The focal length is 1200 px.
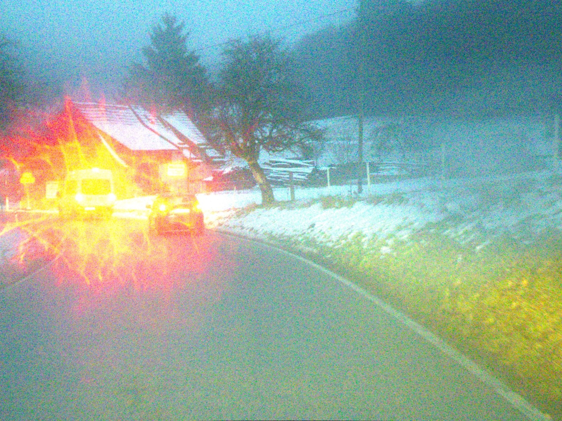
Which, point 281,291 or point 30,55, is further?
point 30,55

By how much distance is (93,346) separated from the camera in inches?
454

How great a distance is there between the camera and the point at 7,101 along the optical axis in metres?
60.0

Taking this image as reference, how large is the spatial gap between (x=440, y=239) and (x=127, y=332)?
6527 mm

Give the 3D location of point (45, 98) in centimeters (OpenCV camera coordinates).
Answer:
(-1240, -585, 6343)

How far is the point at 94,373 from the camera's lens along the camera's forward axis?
979cm

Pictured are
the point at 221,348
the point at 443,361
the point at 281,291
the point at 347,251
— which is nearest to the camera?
the point at 443,361

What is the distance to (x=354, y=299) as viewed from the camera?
16022mm

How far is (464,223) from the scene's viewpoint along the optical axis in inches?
727

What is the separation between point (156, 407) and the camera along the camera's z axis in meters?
8.43

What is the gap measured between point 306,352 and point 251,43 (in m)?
38.5

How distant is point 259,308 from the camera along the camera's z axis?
14.7m

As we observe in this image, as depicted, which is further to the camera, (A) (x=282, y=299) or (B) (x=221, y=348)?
(A) (x=282, y=299)

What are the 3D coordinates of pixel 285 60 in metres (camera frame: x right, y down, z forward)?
(0.19, -6.09, 49.05)

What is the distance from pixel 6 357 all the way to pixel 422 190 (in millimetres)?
19255

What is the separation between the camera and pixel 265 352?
35.9ft

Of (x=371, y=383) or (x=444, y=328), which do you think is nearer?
(x=371, y=383)

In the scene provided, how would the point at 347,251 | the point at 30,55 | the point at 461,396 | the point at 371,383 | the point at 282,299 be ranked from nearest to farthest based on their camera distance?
the point at 461,396, the point at 371,383, the point at 282,299, the point at 347,251, the point at 30,55

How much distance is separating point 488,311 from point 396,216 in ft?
44.9

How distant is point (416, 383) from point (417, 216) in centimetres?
1473

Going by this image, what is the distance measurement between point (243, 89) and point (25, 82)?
57.6 ft

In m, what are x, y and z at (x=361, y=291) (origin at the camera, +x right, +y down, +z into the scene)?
(1.14, 1.13, 17.01)

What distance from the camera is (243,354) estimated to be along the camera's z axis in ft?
35.6
